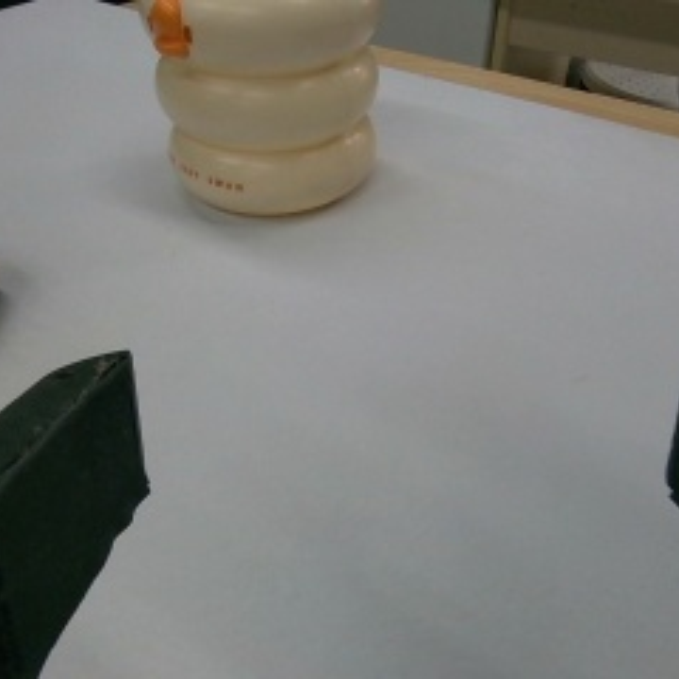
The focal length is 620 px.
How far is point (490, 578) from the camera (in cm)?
15.9
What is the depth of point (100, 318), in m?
0.24
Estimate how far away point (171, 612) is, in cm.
15.3
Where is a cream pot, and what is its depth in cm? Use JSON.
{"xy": [270, 108], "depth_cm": 25.1}
